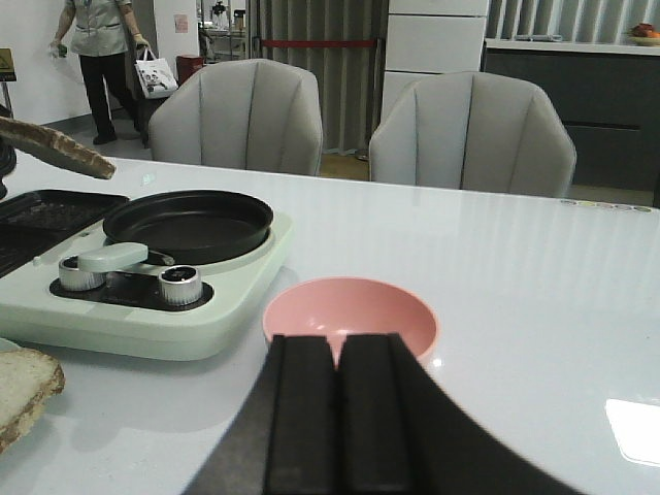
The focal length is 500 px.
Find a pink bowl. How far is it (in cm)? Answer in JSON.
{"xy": [335, 308], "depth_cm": 43.4}
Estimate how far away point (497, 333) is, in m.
0.47
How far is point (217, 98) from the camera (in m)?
1.39
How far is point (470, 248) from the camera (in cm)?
65.3
